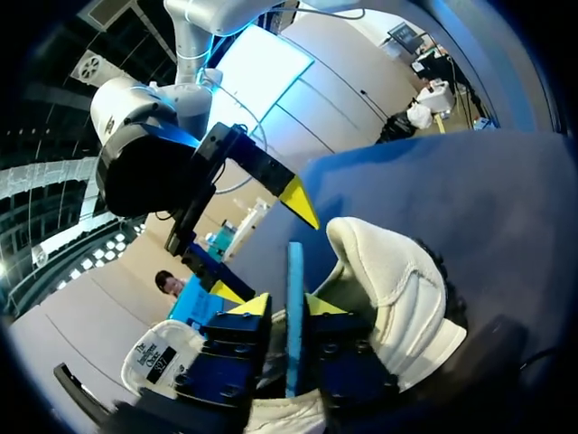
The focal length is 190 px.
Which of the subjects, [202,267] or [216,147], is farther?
[202,267]

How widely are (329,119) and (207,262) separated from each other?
218.6 cm

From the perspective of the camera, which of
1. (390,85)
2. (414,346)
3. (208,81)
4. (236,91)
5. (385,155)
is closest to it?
(414,346)

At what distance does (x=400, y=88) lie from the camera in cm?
172.5

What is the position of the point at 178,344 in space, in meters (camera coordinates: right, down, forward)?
(-0.082, 0.092, 0.104)

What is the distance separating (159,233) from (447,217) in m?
2.983

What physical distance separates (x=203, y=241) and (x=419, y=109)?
2.761 meters

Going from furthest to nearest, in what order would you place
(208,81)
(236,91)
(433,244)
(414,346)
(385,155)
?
(236,91), (208,81), (385,155), (433,244), (414,346)

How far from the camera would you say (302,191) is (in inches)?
4.99

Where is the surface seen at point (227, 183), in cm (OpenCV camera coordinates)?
(-70.3, -44.7, 211.9)

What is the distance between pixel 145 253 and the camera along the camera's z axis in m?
2.107

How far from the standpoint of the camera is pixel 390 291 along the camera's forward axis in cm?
6.5

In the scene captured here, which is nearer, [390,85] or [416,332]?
[416,332]

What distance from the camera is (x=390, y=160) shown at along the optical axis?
1.005 feet

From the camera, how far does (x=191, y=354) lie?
0.348 feet

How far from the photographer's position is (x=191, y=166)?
0.135 m

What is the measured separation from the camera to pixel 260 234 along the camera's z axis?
0.775m

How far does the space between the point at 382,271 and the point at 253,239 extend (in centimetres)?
79.5

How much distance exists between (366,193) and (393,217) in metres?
0.101

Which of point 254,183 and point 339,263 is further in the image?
point 254,183

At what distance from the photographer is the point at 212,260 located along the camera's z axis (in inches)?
6.36

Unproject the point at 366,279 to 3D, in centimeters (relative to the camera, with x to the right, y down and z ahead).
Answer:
(3.1, 2.3, 6.8)

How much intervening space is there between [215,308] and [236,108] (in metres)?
1.506
